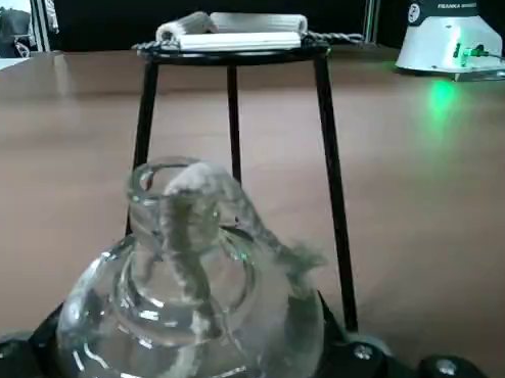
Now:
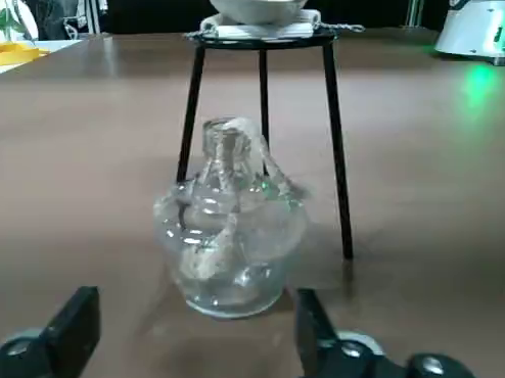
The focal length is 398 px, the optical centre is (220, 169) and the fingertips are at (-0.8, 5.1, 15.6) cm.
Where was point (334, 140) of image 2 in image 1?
[331, 181]
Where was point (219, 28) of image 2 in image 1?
[181, 37]
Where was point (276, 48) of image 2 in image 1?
[250, 64]
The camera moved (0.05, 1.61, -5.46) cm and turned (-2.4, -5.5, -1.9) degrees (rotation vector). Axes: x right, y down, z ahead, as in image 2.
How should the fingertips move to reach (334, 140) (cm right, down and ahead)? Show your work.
Match in image 1: (331, 181)
Lens distortion: small
Corrected for the turn = (331, 181) rotated by (2.4, 5.5, 1.9) degrees = (373, 169)
Disparity in x = 373 - 334 = 39 px
Pixels from centre = 373 - 220 = 153 px
Depth = (focal length * move right - pixels from centre * move ahead) / disparity = (398 * 0.05 - 153 * (-5.46)) / 39 = (19.9 - (-835.38)) / 39 = 855.28 / 39 = 21.9 cm
Right of the camera = (x - centre x) * depth / focal length = (334 - 220) * 21.9 / 398 = 6.3 cm
Down from the camera = (y - centre y) * depth / focal length = (140 - 169) * 21.9 / 398 = -1.6 cm
Offset = (right, down, depth) - fingertips = (6.3, -1.6, 21.9) - (-0.8, 5.1, 15.6) = (7.1, -6.7, 6.3) cm
Between the fingers? no
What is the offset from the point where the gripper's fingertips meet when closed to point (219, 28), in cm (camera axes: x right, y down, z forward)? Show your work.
Match in image 1: (181, 37)
Lens distortion: small, but the parallax is too slight for a reliable depth
Depth: about 21.1 cm
Right of the camera = (x - centre x) * depth / focal length = (219 - 220) * 21.1 / 398 = -0.1 cm
Down from the camera = (y - centre y) * depth / focal length = (28 - 169) * 21.1 / 398 = -7.5 cm
Offset = (right, down, depth) - fingertips = (-0.1, -7.5, 21.1) - (-0.8, 5.1, 15.6) = (0.7, -12.6, 5.5) cm
Between the fingers? no
